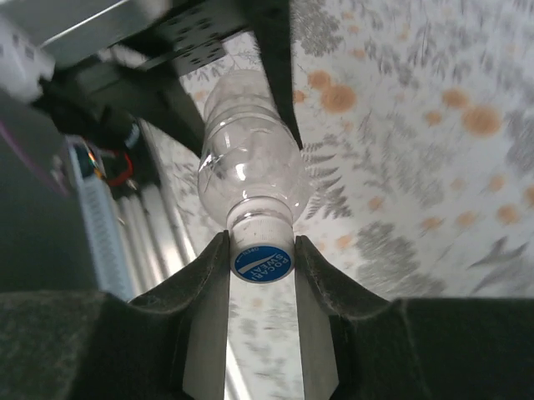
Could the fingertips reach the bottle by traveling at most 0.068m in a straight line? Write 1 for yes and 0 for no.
1
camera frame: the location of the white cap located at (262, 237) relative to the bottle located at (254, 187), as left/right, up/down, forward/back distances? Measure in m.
0.004 right / 0.022 down / 0.026 back
